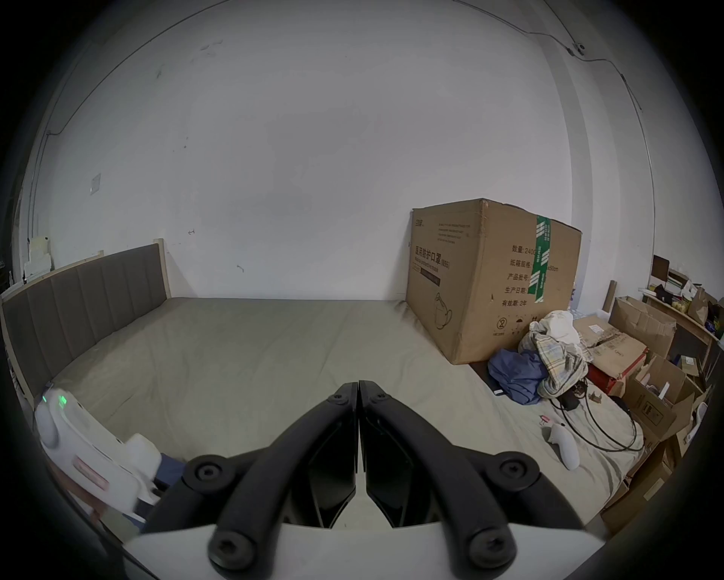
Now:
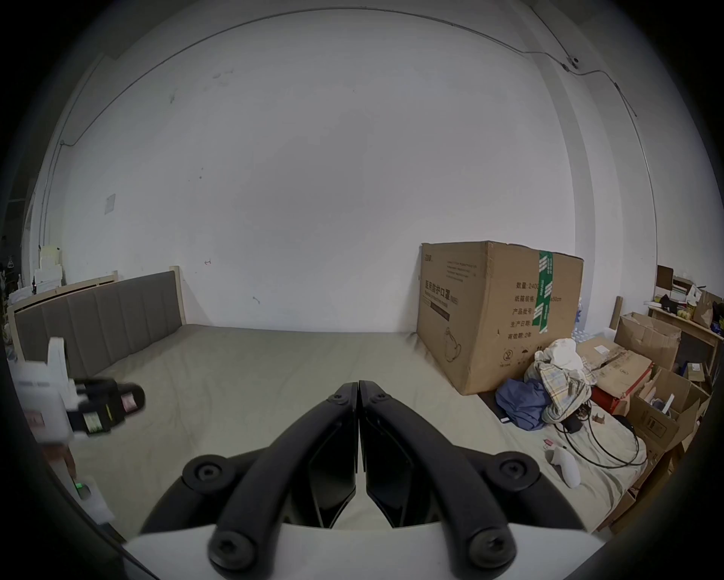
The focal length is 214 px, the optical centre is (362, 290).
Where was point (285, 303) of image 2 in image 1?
[270, 270]
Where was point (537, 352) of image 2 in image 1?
[533, 323]
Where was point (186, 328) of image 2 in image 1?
[171, 302]
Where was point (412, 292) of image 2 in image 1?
[402, 259]
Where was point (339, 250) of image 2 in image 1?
[326, 214]
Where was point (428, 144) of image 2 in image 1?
[421, 109]
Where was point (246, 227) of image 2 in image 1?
[229, 193]
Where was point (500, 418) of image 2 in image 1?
[493, 390]
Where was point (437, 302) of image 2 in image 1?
[428, 267]
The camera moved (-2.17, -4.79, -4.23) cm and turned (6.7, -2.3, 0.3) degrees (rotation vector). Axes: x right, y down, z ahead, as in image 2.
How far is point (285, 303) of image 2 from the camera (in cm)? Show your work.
Same point in image 1: (270, 270)
Lens distortion: small
Corrected for the turn = (270, 270) rotated by (-6.7, 2.3, -0.3) degrees = (280, 296)
Parallax in y = 296 − 303 = -7 px, too small to triangulate
Depth ≈ 115.1 cm
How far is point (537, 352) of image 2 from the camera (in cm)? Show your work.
Same point in image 1: (533, 323)
Lens distortion: too large to triangulate
Depth ≈ 57.1 cm
